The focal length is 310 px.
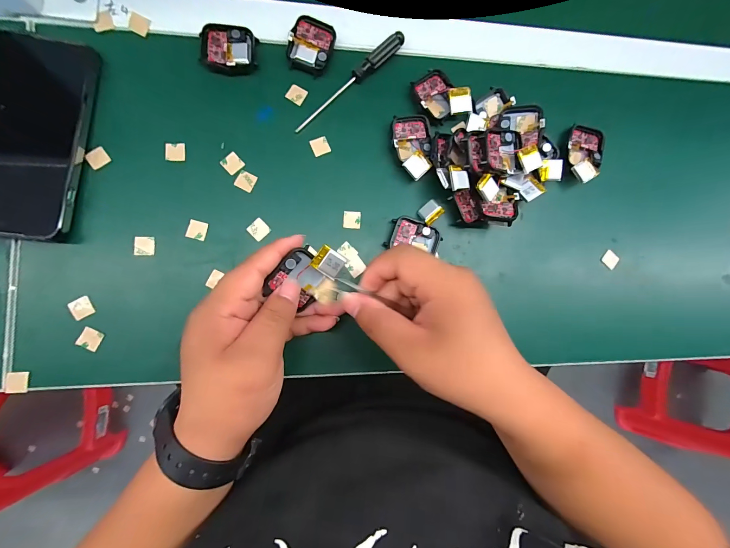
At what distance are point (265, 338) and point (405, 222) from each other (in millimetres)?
157

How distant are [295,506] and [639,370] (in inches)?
49.15

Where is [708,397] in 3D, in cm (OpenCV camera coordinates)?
(118.4, 42.5, 108.2)

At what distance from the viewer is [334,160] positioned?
28.6 cm

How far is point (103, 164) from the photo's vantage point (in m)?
0.259

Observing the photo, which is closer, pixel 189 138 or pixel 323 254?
pixel 323 254

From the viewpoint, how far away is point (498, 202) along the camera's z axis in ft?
0.920

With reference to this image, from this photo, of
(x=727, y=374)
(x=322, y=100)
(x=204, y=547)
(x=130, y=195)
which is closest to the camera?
(x=204, y=547)

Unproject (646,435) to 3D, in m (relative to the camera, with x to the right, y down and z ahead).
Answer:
(0.902, 0.518, 1.005)

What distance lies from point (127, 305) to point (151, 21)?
24.3 centimetres

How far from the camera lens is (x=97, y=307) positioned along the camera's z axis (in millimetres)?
251

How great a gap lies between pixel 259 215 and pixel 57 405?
1086mm

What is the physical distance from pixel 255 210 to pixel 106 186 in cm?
11.9

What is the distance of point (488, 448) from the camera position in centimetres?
25.3

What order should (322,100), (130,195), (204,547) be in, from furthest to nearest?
(322,100), (130,195), (204,547)

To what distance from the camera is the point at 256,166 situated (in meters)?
0.275

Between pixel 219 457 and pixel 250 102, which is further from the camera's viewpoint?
pixel 250 102

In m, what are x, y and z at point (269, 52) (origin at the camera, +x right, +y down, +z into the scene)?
(-0.085, -0.197, 0.279)

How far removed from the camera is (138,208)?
0.259m

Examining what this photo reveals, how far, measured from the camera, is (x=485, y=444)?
0.255 metres

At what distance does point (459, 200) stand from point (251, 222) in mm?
187

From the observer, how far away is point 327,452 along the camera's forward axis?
0.248 meters

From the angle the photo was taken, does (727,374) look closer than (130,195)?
No
